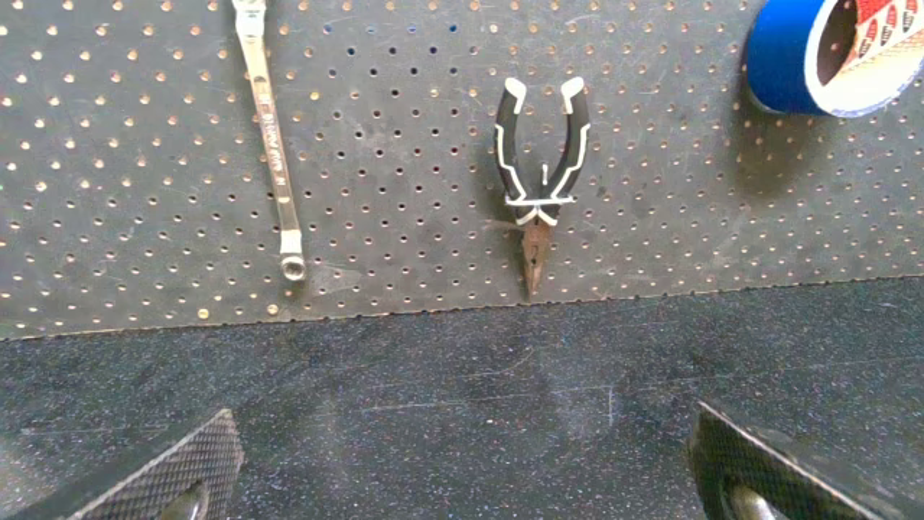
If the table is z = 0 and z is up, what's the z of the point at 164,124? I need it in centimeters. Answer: 15.2 cm.
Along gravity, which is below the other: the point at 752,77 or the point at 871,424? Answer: The point at 871,424.
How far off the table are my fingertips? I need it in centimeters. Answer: 15.2 cm.
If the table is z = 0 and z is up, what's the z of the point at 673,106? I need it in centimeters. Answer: 15.6 cm.
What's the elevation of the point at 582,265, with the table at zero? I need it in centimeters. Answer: 3.3 cm.
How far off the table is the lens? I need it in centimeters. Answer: 23.3 cm.
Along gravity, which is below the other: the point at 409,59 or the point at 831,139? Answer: The point at 831,139.
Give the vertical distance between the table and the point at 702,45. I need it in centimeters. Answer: 19.5 cm.
